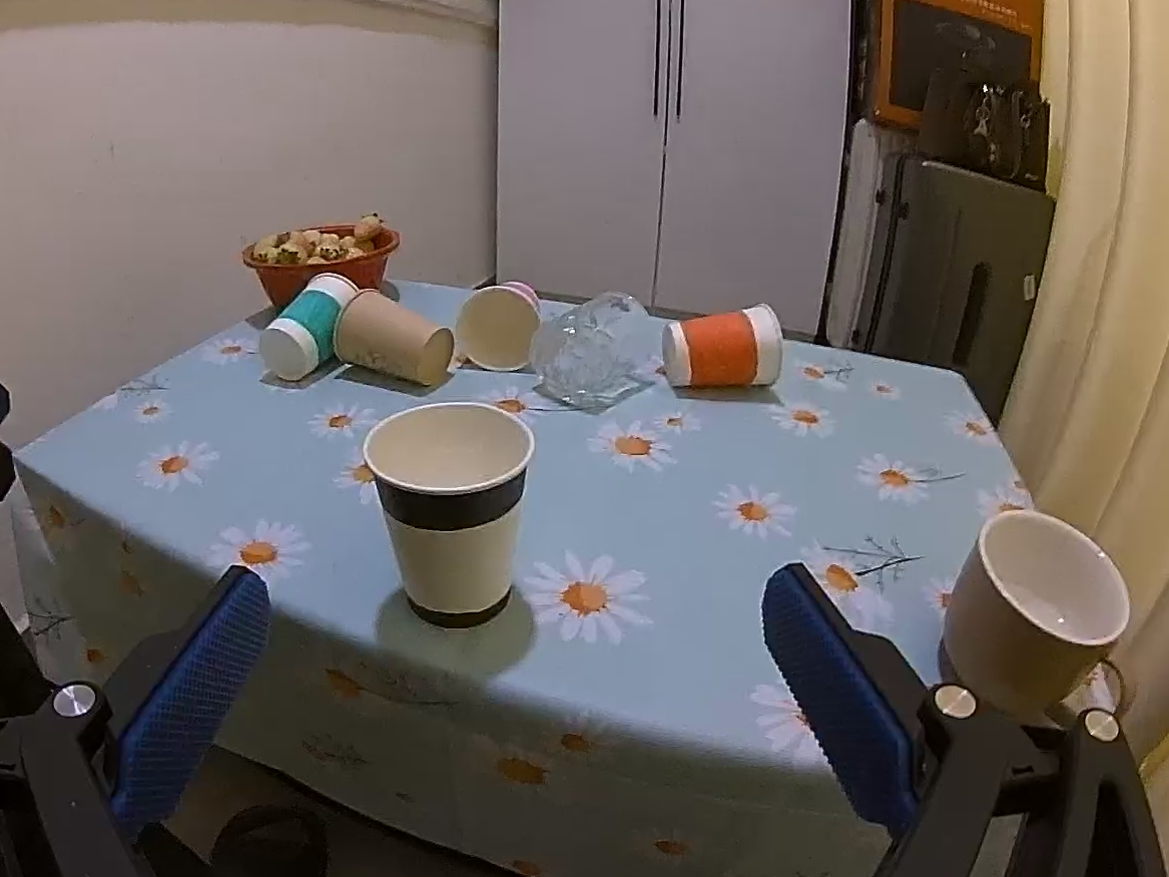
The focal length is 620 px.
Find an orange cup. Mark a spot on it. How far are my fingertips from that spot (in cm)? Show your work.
Where the fingertips would meet: at (515, 573), depth ≈ 12.9 cm
Orange cup: at (723, 346), depth ≈ 48.4 cm
Forward = object depth - fingertip depth = 48.4 - 12.9 = 35.5 cm
Right of the fingertips ≈ 17.4 cm
Down from the fingertips ≈ -8.4 cm
Straight-line distance = √(forward² + right² + down²) = √(35.5² + 17.4² + (-8.4)²) = 40.4 cm
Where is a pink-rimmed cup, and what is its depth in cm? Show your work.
Location: (499, 326)
Edge pixels: (498, 285), (498, 371)
Span in the image = 371 - 285 = 86 px
Actual span ≈ 7.6 cm
Distance = focal length × actual span / span in the image = 620 × 7.6 / 86 = 54.8 cm
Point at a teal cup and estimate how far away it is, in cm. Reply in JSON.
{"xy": [308, 326], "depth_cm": 50.9}
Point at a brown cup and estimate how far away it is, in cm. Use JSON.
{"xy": [391, 349], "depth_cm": 49.9}
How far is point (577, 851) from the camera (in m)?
0.305
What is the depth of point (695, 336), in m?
0.491
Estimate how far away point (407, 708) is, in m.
0.285
